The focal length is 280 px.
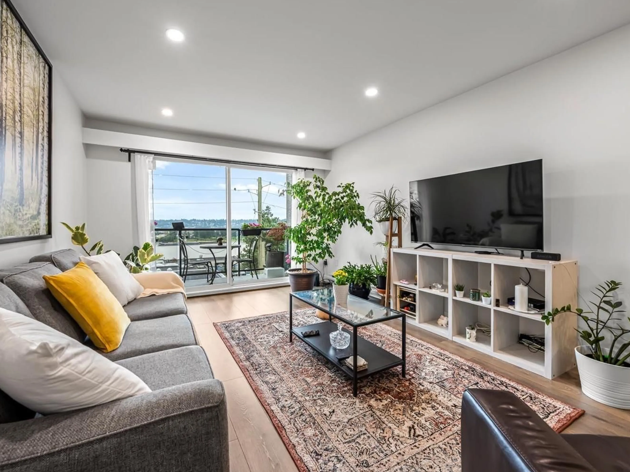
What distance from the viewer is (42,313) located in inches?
44.2

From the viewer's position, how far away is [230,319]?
3.08 m

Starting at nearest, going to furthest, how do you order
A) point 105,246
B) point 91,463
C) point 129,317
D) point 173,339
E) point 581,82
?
1. point 91,463
2. point 173,339
3. point 129,317
4. point 581,82
5. point 105,246

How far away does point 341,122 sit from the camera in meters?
3.70

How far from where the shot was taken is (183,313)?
192 cm

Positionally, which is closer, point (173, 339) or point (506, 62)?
point (173, 339)

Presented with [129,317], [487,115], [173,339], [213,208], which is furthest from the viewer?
[213,208]

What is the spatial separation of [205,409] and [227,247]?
3.74 m

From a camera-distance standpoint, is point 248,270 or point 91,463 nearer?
point 91,463

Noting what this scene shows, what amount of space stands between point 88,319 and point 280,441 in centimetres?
112

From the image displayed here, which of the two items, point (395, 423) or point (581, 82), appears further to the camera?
point (581, 82)

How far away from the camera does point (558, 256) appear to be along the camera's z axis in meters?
2.15

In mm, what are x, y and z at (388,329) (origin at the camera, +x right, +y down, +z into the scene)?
(711, 926, 2900)

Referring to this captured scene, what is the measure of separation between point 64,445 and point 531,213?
112 inches

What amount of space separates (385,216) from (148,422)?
3181 mm

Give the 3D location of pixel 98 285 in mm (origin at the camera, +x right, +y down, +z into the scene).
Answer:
(-1198, 269, 1458)

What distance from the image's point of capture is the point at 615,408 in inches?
71.1

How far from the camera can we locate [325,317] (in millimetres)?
2920

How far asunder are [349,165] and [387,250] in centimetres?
172

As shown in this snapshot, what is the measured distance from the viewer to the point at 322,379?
6.32 feet

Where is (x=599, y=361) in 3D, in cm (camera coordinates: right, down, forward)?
(168, 75, 186)

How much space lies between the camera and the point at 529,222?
91.2 inches

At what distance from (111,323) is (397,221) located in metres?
3.03
